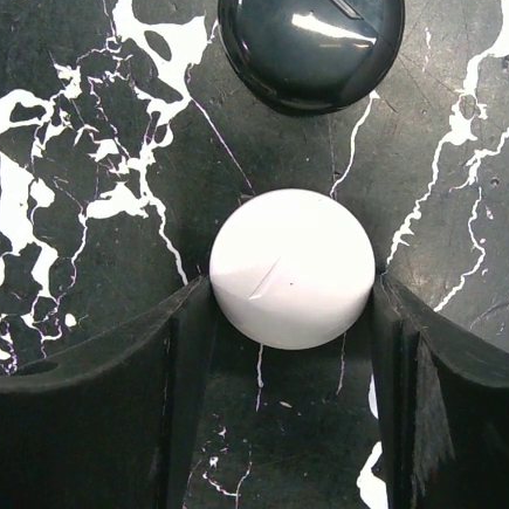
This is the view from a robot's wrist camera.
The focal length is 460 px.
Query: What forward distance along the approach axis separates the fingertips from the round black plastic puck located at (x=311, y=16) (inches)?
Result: about 1.3 inches
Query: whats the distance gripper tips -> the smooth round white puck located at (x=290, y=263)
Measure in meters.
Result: about 0.022 meters
